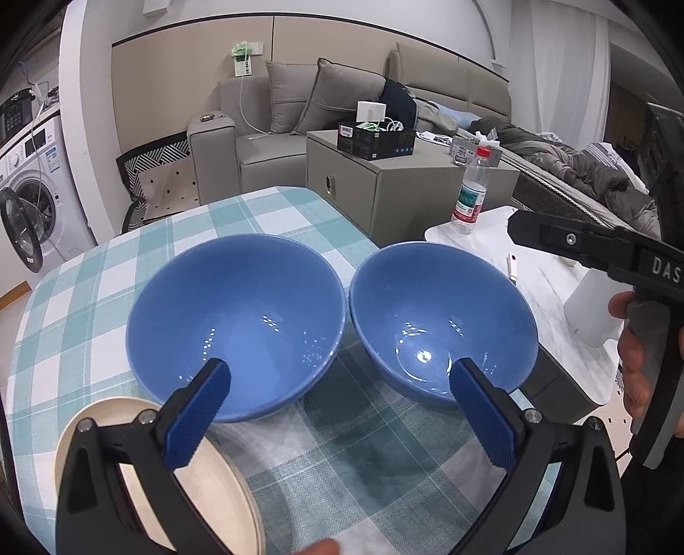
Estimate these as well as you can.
delta depth the teal-and-white checked worktop @ <274, 218> vs the checked tablecloth @ <364, 448> in cm? Just the number. -> 24.6
Estimate, in the real 3D scene, the distance from the checked tablecloth @ <364, 448> to the teal-and-white checked worktop @ <274, 218>. In cm, please. Just the number. -> 37.6
Between the cream plate @ <214, 483> and pixel <452, 114>, what's closest to the camera? -> cream plate @ <214, 483>
What's the camera's distance to pixel <365, 468> in cm? Just the number. -> 17.4
From where this photo was taken, how far away is pixel <152, 185> in cm? Just the number. -> 131.7
dist the cream plate @ <214, 483> to pixel <365, 468> in cm? Just the number. -> 12.3
Depth reading at pixel <223, 119> in cm? Just the number. -> 85.8
Distance between pixel <426, 427> and pixel <245, 86> please
In cm, please. Just the number. -> 168.4
